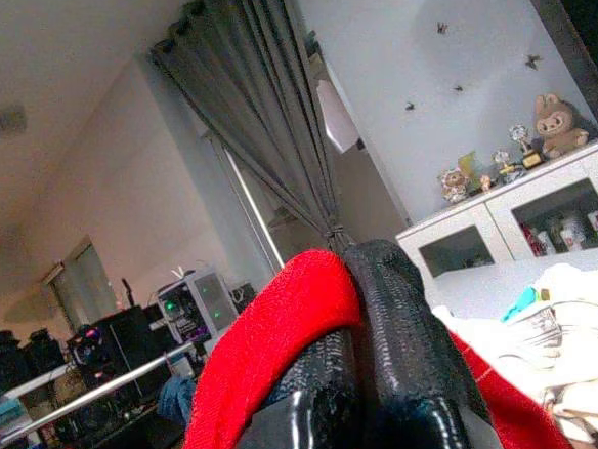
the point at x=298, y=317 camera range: 0.066 meters
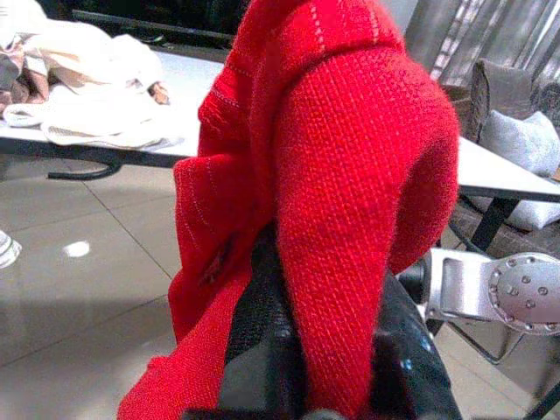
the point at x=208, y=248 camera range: 0.123 meters
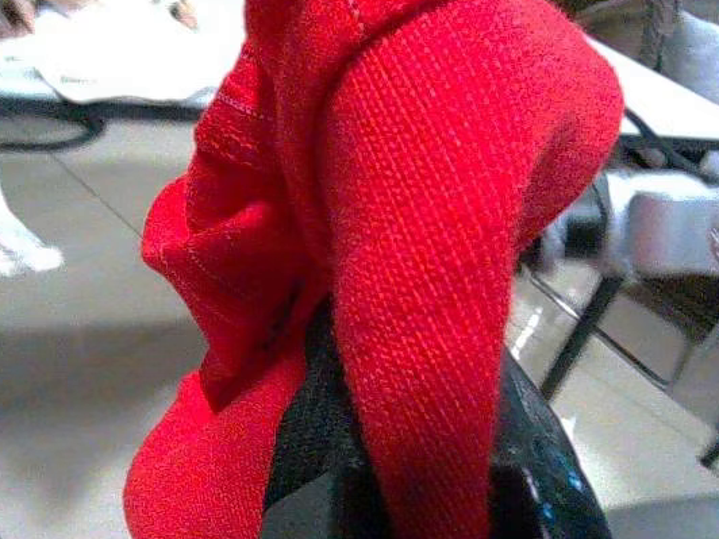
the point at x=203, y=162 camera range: 0.089 meters
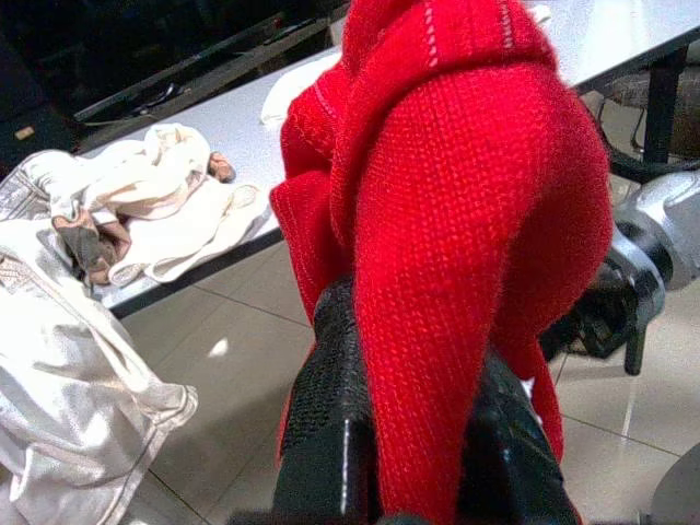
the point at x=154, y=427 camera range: 0.434 meters
